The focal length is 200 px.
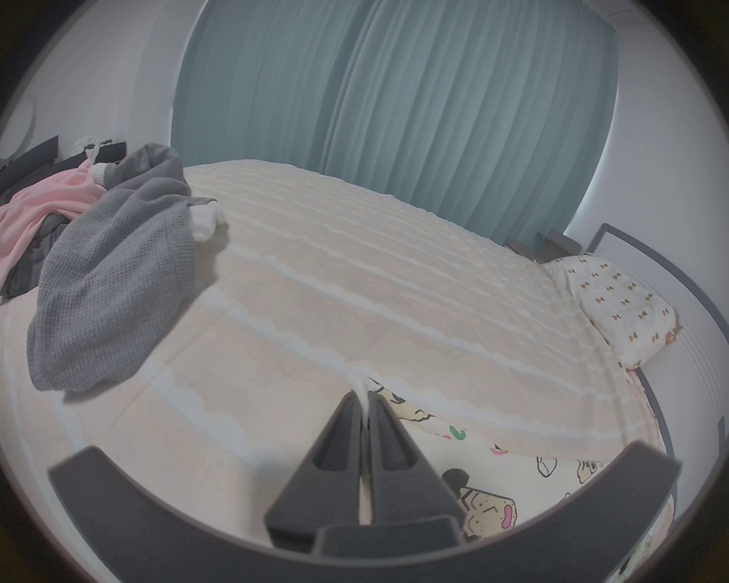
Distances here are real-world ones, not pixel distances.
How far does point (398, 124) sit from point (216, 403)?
132.0cm

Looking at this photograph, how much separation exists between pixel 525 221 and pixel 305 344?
158.2 cm

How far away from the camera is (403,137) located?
93.8cm

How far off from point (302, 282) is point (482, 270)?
39.7cm

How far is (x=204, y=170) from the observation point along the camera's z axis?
508mm

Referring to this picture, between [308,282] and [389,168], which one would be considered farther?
[389,168]

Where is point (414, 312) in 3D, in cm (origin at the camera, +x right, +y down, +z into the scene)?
(5.6, 2.3, 21.2)

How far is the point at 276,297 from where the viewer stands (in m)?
0.170

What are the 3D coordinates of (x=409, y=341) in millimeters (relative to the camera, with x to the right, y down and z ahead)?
(42, 45, 175)

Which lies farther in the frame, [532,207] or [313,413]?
[532,207]

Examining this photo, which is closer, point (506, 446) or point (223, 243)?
point (506, 446)

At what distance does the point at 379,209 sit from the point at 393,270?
0.361 metres

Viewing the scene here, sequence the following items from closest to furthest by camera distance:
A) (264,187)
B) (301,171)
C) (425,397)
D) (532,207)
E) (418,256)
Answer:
(425,397)
(418,256)
(264,187)
(301,171)
(532,207)

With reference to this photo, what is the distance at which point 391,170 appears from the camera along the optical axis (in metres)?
1.055

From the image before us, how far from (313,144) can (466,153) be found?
910 mm

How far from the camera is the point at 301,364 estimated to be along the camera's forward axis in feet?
0.419

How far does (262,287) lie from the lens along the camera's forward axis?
17.5 centimetres

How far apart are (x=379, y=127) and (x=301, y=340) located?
4.112 ft

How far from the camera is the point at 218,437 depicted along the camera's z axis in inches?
2.94

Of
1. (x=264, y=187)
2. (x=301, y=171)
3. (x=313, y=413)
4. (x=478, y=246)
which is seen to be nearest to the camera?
(x=313, y=413)

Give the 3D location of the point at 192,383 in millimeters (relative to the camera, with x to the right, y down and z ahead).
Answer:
(-105, 56, 90)

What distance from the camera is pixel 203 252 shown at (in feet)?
0.602

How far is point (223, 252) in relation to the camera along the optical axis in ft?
0.647
